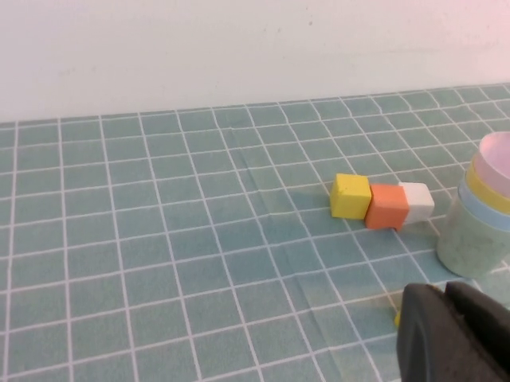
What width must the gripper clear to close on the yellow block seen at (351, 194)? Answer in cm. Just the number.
4.3
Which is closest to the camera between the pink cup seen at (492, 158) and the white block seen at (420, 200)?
pink cup
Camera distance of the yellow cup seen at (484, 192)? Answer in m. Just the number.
0.421
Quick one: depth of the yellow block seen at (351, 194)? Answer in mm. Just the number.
512
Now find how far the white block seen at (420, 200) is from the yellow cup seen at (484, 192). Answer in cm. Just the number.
10.9
